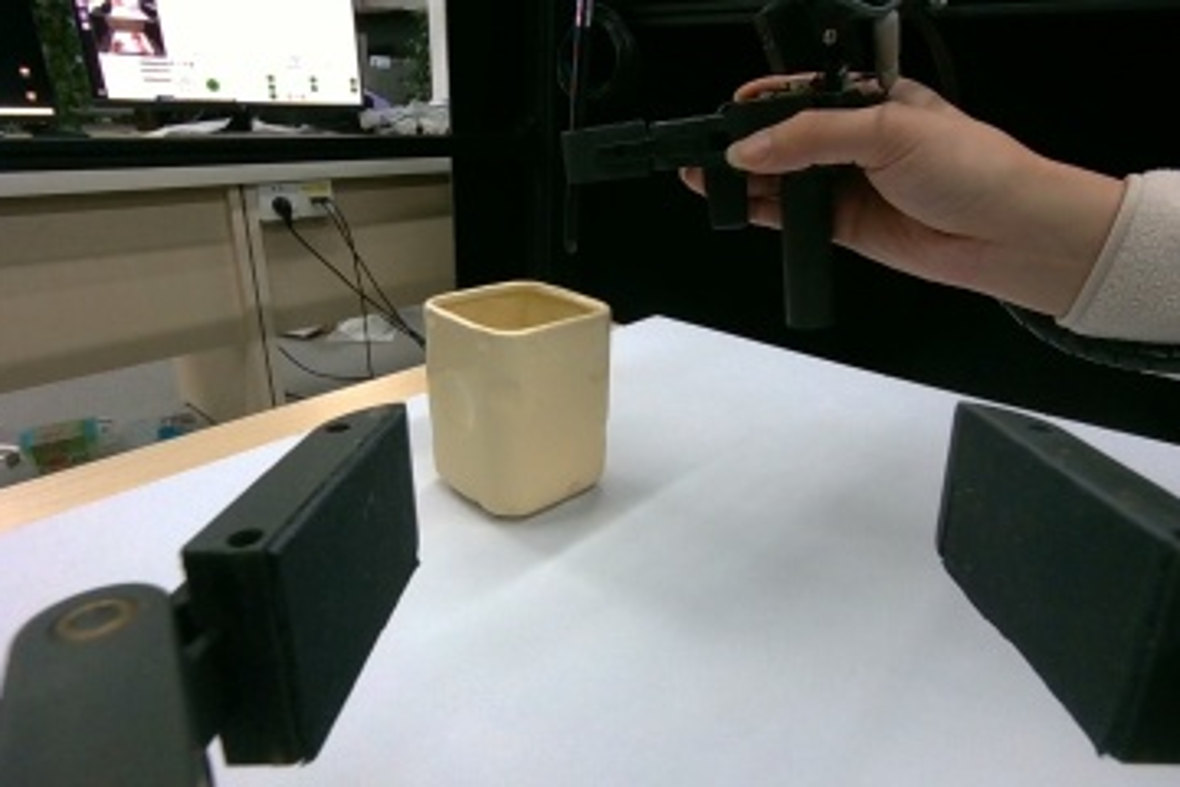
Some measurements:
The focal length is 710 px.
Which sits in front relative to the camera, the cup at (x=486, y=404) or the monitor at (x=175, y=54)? The cup is nearer the lens.
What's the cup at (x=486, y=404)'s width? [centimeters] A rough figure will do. 10cm or so.
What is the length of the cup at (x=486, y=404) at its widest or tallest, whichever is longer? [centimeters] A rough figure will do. About 14cm, I think.
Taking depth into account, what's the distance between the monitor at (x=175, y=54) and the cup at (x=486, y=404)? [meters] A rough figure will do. Estimated: 1.78m.
